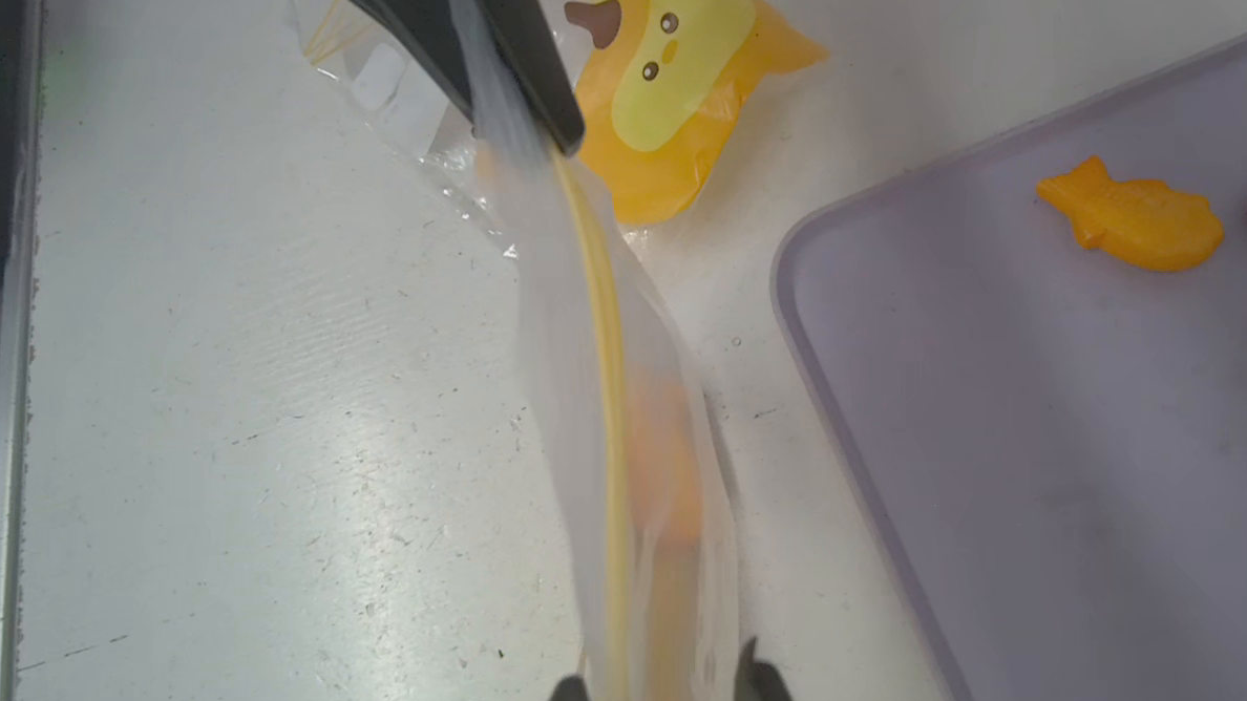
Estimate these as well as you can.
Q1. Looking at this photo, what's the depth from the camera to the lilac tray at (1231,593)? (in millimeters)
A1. Depth: 244 mm.

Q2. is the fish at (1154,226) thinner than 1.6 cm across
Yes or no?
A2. no

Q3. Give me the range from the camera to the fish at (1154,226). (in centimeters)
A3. Close to 28.0 cm.

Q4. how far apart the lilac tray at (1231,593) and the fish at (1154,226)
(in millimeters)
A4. approx 128 mm

